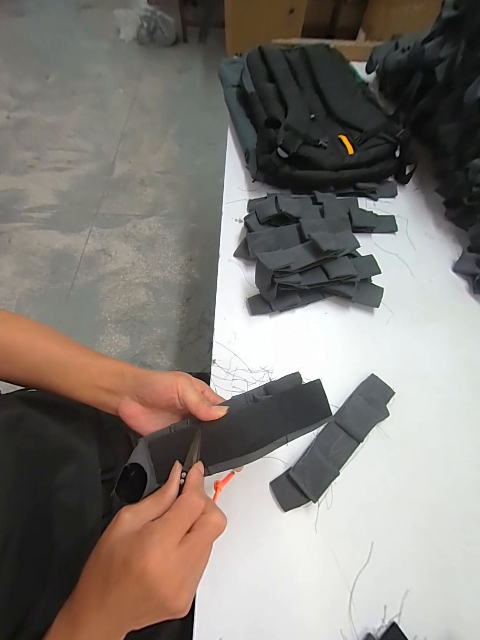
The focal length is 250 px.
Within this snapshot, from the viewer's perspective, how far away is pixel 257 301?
0.448m

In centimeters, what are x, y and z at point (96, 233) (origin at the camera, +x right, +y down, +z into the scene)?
(-95.3, -57.4, 167.6)

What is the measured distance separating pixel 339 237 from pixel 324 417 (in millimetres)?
340

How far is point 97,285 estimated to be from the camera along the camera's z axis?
145.7 centimetres

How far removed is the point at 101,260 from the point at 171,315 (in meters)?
0.622

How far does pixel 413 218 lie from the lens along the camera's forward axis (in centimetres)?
55.8

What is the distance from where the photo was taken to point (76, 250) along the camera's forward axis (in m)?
1.611

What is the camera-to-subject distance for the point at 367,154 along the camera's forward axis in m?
0.538

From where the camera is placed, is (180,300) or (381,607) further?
(180,300)

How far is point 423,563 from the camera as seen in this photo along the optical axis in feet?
1.061

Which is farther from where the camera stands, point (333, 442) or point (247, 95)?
point (247, 95)

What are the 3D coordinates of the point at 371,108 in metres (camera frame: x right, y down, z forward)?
(0.321, -0.517, 0.616)

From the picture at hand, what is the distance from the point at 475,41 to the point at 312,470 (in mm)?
767

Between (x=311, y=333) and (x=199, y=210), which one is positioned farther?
(x=199, y=210)

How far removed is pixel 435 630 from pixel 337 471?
7.73 inches

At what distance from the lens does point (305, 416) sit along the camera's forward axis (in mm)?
238

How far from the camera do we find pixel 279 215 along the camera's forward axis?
0.459 meters

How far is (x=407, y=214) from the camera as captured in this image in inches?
22.10

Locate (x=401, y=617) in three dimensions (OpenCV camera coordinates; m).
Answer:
(0.188, 0.345, 0.293)

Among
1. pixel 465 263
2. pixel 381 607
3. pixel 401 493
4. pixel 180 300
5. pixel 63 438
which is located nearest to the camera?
pixel 63 438

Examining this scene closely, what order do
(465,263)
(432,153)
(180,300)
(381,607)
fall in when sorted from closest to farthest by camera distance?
(381,607) → (465,263) → (432,153) → (180,300)

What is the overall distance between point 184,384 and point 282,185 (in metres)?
0.502

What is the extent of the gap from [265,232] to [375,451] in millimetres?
390
